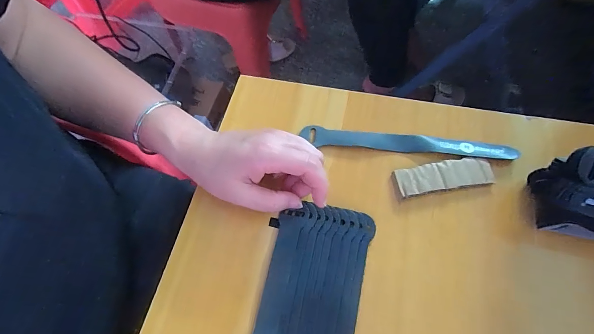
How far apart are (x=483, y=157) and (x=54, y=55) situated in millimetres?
391

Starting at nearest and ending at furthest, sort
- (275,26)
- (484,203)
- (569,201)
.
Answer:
1. (569,201)
2. (484,203)
3. (275,26)

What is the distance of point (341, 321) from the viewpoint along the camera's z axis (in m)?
0.245

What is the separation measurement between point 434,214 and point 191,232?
0.218 m

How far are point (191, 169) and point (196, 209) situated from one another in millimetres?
42

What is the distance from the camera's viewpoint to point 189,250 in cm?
27.9

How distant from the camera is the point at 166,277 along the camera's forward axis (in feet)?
0.889

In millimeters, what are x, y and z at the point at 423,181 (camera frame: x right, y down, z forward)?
(114, 13, 285)

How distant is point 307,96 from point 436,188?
165mm

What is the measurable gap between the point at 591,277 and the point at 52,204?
0.491 m

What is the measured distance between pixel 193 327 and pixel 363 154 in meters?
0.210

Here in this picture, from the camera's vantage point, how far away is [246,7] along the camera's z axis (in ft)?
2.214

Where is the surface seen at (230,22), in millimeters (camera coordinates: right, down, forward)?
(-151, -327, 716)

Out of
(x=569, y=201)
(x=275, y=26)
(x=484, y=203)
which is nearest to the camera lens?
(x=569, y=201)

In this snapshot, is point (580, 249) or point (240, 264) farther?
point (580, 249)

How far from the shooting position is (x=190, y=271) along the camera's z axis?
27.4cm

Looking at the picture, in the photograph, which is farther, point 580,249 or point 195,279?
point 580,249

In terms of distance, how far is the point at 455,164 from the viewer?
0.966ft

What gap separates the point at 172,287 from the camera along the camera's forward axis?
10.56 inches

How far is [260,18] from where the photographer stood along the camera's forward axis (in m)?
0.701

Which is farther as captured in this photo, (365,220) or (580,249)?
(580,249)

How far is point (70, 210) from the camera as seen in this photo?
0.855 ft

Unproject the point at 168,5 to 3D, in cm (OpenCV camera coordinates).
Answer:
(-29.7, -37.4, 73.0)
